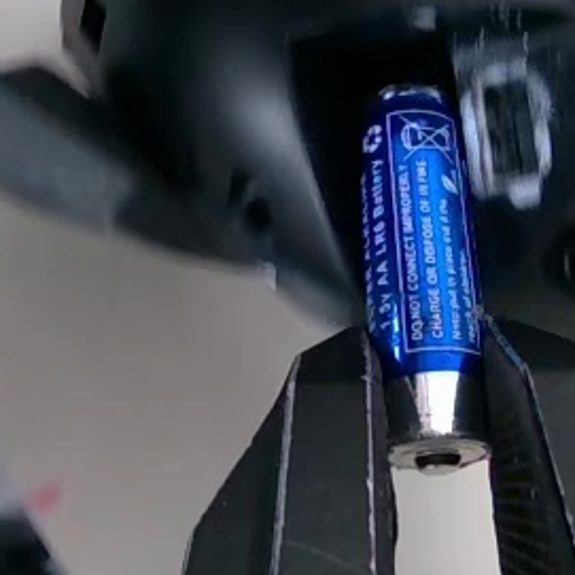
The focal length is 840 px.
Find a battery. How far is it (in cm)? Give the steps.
Location: (421, 276)
Edges: (406, 84), (436, 469)
Size in pixels = sqrt((436 - 406)^2 + (469 - 84)^2) = 386 px
Actual size: about 4.8 cm
Depth = focal length * actual size / size in pixels = 840 * 4.8 / 386 = 10.4 cm
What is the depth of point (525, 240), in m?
0.10
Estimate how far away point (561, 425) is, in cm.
7.2
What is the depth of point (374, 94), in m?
0.11
